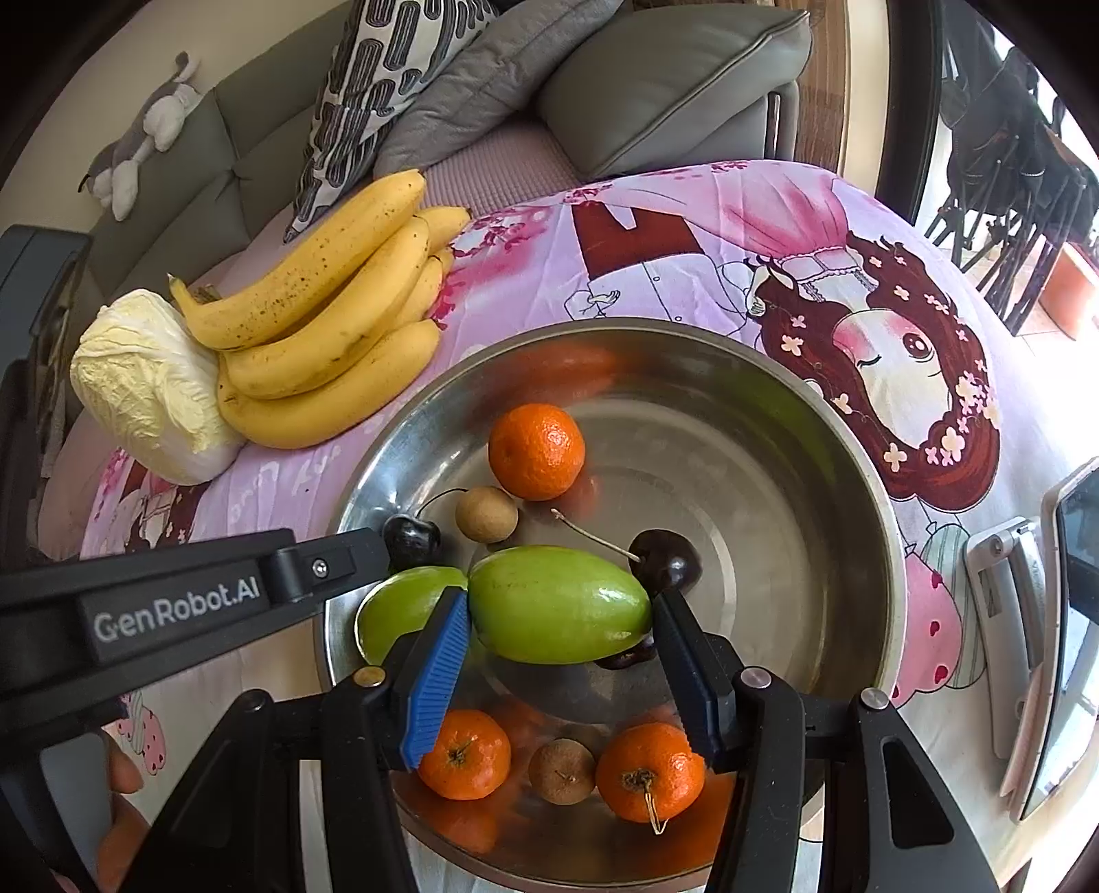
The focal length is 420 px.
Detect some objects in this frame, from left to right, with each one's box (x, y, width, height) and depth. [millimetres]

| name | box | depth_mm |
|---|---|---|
| yellow banana bunch | [168, 170, 257, 180] | 189 |
| yellow banana bunch | [218, 319, 222, 130] | 232 |
| yellow banana bunch | [225, 216, 204, 183] | 209 |
| stainless steel bowl | [317, 319, 588, 572] | 181 |
| yellow banana bunch | [416, 206, 55, 48] | 238 |
| brown longan | [455, 486, 64, 58] | 171 |
| brown longan | [528, 738, 68, 68] | 122 |
| dark cherry | [595, 632, 62, 38] | 137 |
| dark cherry | [628, 529, 74, 69] | 143 |

